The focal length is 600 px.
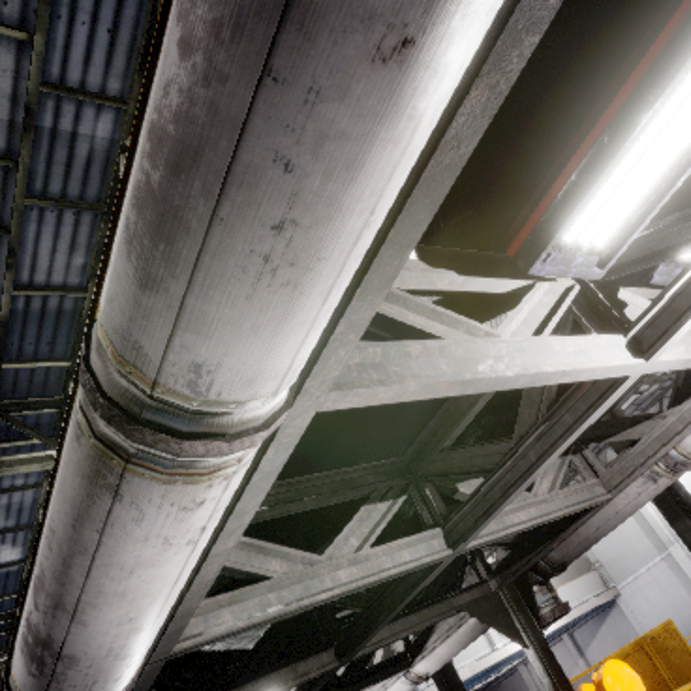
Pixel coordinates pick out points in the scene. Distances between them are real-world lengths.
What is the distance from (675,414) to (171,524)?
4396mm

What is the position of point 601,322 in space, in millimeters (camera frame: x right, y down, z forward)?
(1426, -132, 3159)

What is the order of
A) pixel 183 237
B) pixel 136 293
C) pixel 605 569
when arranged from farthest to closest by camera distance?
pixel 605 569
pixel 136 293
pixel 183 237

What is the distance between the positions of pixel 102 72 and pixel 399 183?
656 centimetres

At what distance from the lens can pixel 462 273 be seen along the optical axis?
2756mm

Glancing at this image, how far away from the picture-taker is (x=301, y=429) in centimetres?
198

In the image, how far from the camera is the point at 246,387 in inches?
54.5

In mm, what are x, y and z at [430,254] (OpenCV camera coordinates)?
(415, -433, 2792)

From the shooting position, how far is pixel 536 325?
2.78m

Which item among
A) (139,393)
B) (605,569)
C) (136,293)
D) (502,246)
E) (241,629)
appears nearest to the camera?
(136,293)

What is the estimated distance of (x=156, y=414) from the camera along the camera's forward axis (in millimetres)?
1428

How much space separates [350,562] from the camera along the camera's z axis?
3.84 m

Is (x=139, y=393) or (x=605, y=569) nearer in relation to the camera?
(x=139, y=393)

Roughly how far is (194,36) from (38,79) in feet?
21.3

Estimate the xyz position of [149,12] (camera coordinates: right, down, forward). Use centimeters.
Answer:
(-193, -338, 629)

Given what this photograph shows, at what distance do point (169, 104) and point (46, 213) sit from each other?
7.42m

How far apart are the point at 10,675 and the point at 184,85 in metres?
2.74

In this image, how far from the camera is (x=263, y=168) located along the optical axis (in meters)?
1.01

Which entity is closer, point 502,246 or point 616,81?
point 616,81

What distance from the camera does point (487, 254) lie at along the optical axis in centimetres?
300

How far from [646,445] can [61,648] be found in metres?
4.53

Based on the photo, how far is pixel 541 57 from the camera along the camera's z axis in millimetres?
2207

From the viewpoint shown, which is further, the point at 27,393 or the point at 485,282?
the point at 27,393
